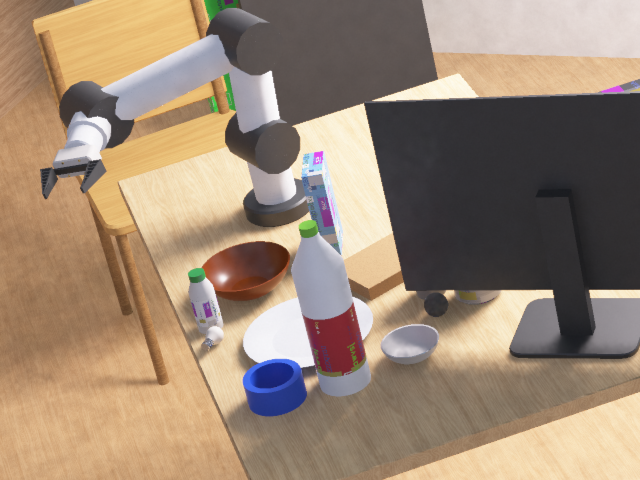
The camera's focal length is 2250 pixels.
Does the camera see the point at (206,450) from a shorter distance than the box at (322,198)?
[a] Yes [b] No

b

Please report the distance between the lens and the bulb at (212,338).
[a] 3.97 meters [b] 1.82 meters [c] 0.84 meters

a

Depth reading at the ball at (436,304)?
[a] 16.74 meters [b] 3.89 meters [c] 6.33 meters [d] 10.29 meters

b

